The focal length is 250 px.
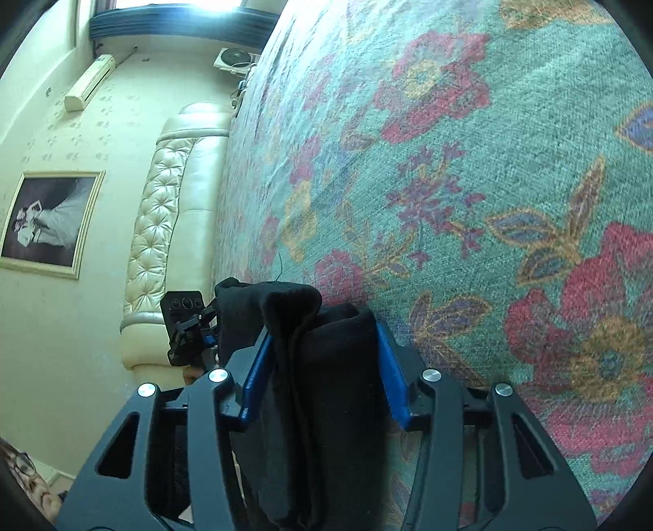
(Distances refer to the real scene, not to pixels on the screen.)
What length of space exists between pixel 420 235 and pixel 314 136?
0.17 metres

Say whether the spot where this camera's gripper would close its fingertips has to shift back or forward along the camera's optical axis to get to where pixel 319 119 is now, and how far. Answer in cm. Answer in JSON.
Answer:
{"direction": "forward", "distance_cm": 9.2}

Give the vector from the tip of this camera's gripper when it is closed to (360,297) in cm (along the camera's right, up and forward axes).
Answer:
(1.9, 1.7, 2.1)

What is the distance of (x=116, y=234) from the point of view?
4.315ft

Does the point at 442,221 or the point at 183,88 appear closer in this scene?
the point at 442,221

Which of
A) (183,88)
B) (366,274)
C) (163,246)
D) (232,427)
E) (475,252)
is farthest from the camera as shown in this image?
(183,88)

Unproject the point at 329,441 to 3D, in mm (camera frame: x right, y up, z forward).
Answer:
(1, -87, 101)

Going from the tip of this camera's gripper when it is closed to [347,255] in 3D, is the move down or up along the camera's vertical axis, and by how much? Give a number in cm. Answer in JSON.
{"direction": "up", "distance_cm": 4.3}

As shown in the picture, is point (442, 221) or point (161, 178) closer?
point (442, 221)

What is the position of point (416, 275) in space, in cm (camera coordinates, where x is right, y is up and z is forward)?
(4.2, -0.5, 11.2)

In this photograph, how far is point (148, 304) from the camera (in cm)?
114.7

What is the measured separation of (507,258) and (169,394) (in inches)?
5.13

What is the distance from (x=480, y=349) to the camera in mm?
79

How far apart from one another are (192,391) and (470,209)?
122mm

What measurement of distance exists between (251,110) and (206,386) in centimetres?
93.0

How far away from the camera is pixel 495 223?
0.256 feet

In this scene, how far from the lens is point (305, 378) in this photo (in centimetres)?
10.9

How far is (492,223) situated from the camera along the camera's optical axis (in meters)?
0.08

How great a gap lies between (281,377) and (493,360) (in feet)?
0.30

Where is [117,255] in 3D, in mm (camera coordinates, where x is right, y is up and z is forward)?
(-1458, 65, 1297)

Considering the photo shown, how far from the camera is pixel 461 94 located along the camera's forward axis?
8.5 centimetres

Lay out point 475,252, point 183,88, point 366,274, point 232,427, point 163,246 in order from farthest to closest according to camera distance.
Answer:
point 183,88, point 163,246, point 366,274, point 475,252, point 232,427

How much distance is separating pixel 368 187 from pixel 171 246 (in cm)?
145.7

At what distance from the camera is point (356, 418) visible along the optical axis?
0.11 metres

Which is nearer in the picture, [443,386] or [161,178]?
[443,386]

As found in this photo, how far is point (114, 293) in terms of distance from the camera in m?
1.24

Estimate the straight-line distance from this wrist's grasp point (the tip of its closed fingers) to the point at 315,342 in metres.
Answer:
0.02
